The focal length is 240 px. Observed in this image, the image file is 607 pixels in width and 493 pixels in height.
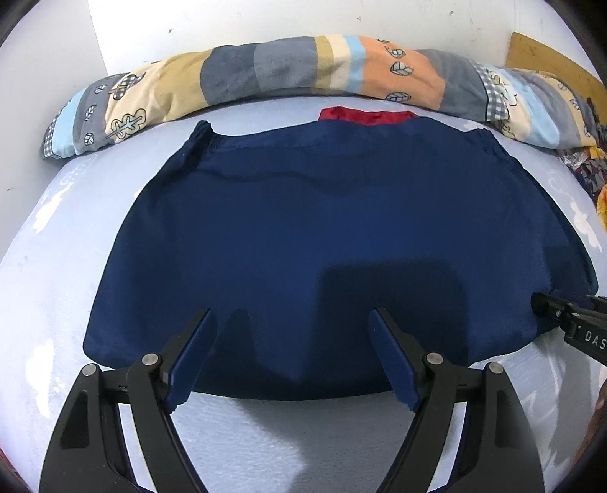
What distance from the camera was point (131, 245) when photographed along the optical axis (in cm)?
17.4

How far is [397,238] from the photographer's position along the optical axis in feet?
0.56

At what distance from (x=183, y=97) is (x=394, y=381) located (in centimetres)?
52.6

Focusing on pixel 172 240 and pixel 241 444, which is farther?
pixel 172 240

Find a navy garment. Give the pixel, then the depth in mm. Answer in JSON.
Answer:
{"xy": [323, 242], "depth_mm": 173}

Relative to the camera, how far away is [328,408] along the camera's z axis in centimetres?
11.3

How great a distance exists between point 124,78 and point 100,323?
1.893 ft

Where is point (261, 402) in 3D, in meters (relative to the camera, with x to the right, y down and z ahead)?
(-0.024, 0.093, 0.117)

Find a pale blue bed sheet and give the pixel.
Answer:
(43, 288)

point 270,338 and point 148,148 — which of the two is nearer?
point 270,338

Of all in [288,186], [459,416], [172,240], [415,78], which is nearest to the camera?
[459,416]

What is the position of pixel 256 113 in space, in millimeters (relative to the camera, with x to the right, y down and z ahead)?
(-81, -236, 367)

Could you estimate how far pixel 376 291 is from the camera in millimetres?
149

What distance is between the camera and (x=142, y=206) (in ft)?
0.65

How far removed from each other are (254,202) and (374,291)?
0.13 metres

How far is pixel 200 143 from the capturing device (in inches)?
9.76

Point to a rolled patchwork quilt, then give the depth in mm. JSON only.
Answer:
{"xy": [304, 70], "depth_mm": 340}

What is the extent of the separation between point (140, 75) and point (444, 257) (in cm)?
64.2

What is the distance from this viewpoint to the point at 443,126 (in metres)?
0.25

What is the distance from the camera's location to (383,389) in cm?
11.5
